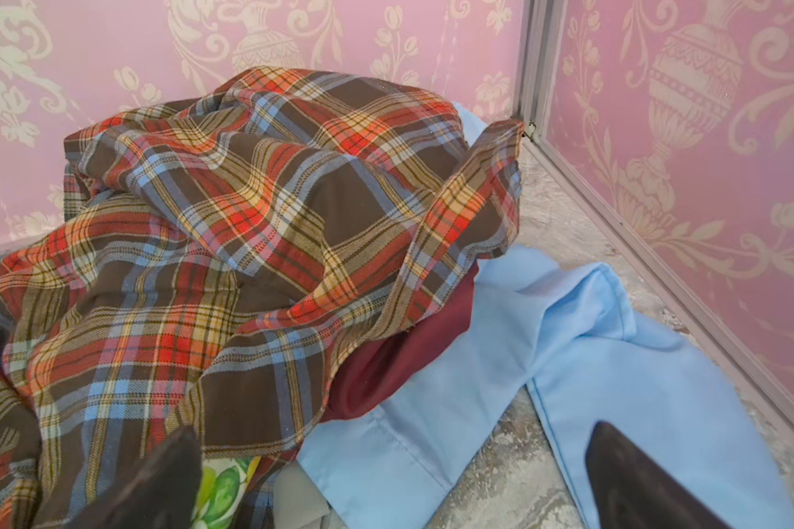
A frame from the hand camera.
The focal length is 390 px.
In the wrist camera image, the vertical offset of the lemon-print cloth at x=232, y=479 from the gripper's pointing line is one hundred twenty millimetres down.
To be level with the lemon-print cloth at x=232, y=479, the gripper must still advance sixty-seven millimetres.
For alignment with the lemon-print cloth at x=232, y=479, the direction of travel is left.
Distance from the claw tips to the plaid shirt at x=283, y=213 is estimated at one hundred eighty millimetres.
